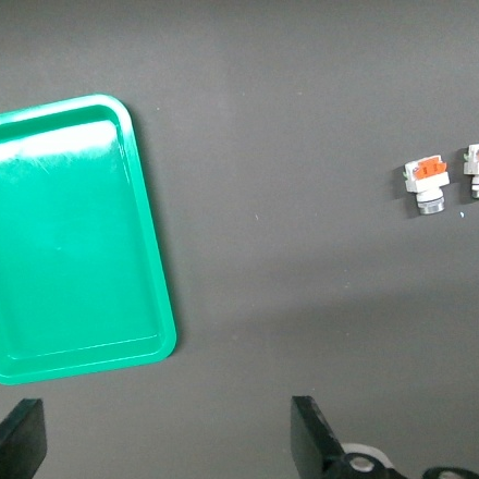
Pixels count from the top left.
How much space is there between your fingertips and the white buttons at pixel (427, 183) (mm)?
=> 448
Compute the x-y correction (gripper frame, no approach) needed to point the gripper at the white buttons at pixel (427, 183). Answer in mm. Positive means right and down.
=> 275, -129
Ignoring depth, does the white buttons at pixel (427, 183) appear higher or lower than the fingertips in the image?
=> higher
